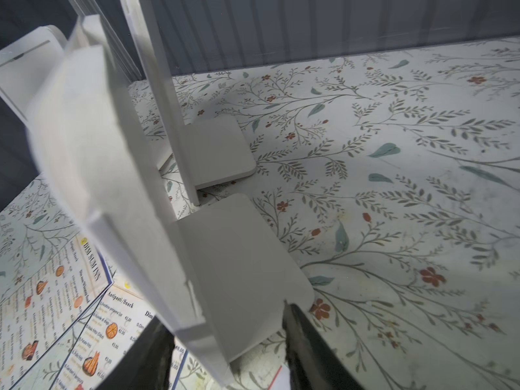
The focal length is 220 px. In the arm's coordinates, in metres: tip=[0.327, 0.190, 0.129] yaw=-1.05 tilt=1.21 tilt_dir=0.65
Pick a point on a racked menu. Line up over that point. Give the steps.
Racked menu: at (32, 317)
Where the gripper would land: (233, 316)
Error right in the image ≈ -0.323 m
Error up in the image ≈ 0.048 m
Image right, in the arm's axes = (cos(yaw), sin(yaw)) = (cos(-1.05), sin(-1.05)) = (0.498, -0.867)
Image up, in the arm's axes = (-sin(yaw), cos(yaw)) = (0.867, 0.498)
Move = error right * image right + error up * image up = -0.323 * (0.498, -0.867) + 0.048 * (0.867, 0.498) = (-0.119, 0.304) m
Goal = tip + move = (0.327, 0.190) + (-0.119, 0.304) = (0.208, 0.494) m
Distance to move = sqrt((-0.119)^2 + 0.304^2) = 0.326 m
Lined up already (within 0.02 m)? 0.326 >= 0.02, so no
